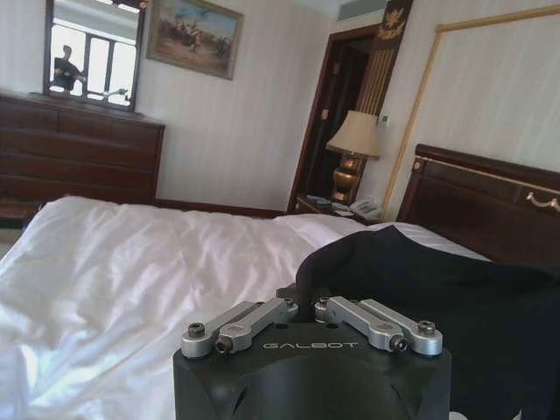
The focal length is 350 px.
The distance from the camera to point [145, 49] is 2.96 metres.
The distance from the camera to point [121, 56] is 2.89 metres.
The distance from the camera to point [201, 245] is 1.30 metres.
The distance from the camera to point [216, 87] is 3.31 metres.
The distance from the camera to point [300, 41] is 3.49 metres.
